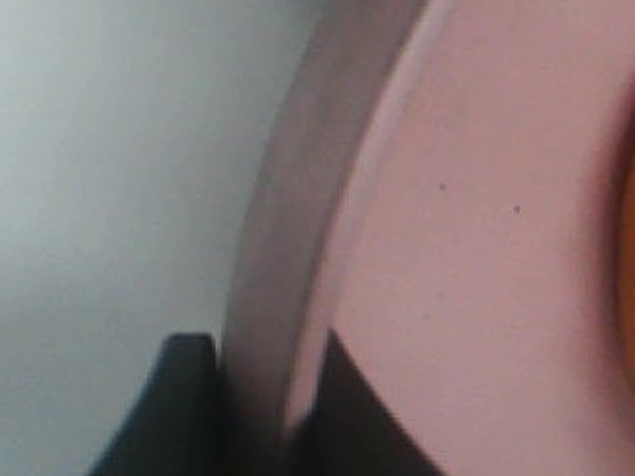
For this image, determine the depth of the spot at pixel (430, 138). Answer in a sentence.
Relative to the camera, the spot at pixel (430, 138) sits at a depth of 0.130 m.
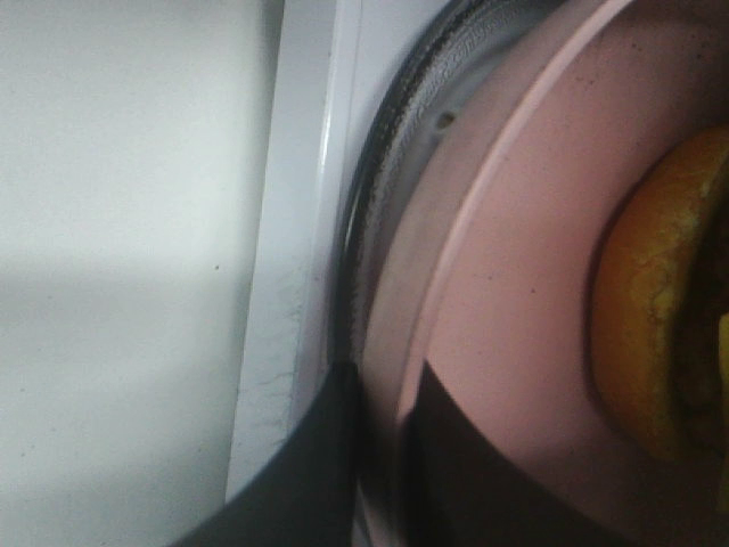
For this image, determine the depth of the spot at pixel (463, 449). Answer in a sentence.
Relative to the camera, the spot at pixel (463, 449) sits at a depth of 0.084 m.
